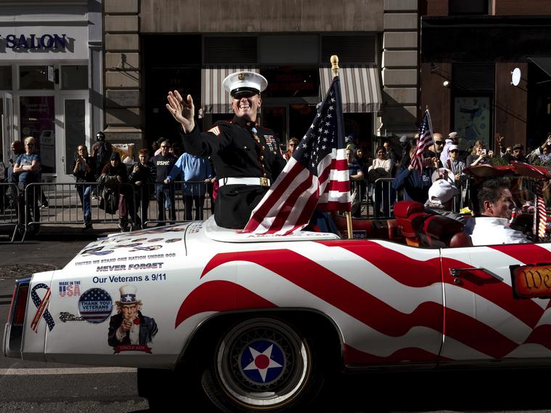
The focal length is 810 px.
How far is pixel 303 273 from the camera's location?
4369 mm

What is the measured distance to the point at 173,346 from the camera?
4.36 metres

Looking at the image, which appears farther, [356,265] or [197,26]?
[197,26]

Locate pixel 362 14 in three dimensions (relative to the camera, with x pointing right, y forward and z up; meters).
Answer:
(2.18, 20.36, 4.85)

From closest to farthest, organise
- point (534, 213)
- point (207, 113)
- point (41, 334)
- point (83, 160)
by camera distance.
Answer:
point (41, 334) < point (534, 213) < point (83, 160) < point (207, 113)

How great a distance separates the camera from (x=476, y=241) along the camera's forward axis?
4979mm

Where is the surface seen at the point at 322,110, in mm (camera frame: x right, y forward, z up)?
(287, 4916, 586)

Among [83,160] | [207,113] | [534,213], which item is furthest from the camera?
[207,113]

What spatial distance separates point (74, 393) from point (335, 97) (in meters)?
2.50

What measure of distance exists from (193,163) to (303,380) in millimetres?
9776

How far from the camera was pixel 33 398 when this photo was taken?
5.10m

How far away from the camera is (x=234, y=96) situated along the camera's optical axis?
5837 millimetres

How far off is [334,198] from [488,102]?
17145mm

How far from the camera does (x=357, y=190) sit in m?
13.5

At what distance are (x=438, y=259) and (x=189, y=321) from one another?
1.40 m

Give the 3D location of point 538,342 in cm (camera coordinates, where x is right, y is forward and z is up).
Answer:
(146, 446, -76)

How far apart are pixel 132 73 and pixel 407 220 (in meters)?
16.2

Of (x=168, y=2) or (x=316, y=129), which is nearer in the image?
(x=316, y=129)

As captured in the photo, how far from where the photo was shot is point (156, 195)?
45.7ft

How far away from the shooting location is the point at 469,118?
2099 centimetres

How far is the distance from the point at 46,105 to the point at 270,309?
59.4 ft

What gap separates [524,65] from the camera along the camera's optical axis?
20.6m
